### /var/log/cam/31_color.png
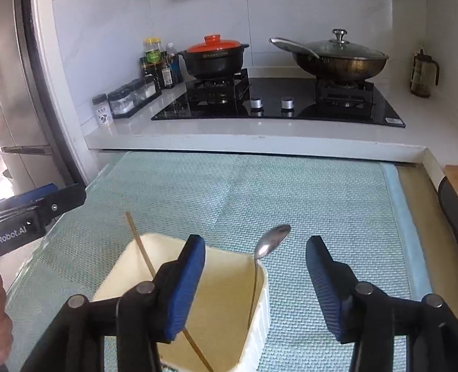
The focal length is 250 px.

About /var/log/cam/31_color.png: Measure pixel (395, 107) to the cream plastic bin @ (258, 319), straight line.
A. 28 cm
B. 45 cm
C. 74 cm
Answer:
C. 74 cm
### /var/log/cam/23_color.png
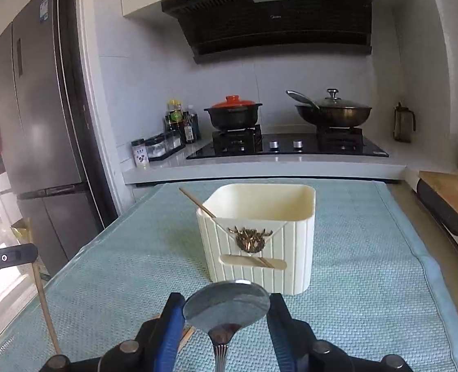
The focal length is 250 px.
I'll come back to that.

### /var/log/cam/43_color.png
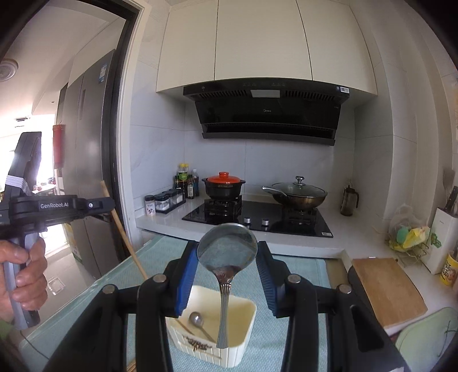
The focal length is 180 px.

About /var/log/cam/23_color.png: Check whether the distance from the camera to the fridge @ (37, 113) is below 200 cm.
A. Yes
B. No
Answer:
A. Yes
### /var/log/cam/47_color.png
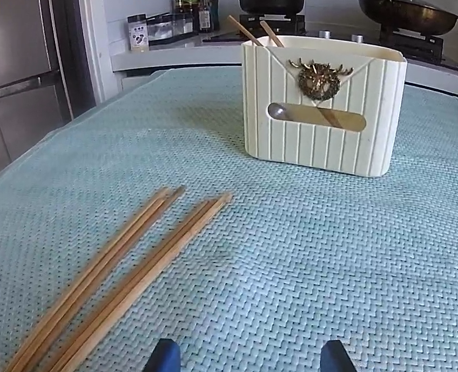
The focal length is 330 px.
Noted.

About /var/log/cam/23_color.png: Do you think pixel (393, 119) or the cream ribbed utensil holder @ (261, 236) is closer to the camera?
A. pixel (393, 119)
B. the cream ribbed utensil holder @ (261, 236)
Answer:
B. the cream ribbed utensil holder @ (261, 236)
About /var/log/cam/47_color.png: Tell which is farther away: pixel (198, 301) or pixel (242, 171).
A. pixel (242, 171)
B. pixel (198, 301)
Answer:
A. pixel (242, 171)
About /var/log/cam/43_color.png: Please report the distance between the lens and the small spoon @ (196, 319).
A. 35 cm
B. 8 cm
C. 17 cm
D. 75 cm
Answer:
A. 35 cm
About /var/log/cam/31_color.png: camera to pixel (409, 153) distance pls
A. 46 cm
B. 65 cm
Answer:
A. 46 cm
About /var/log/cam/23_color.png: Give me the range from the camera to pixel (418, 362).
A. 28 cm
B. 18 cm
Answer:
B. 18 cm
